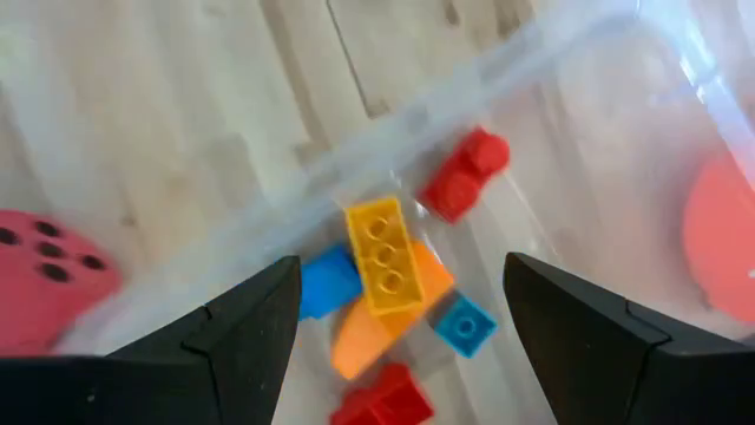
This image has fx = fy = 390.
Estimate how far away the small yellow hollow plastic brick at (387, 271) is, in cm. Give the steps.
True span ~ 6.6 cm
Edge pixels: (370, 201), (398, 311)
Apparent span = sqrt((398 - 370)**2 + (311 - 201)**2) = 114 px
Distance = focal length * true span / apparent span = 390 * 6.6 / 114 = 22.6 cm
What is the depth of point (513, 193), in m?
0.285
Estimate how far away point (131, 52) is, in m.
0.256
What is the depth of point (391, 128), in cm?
27.5
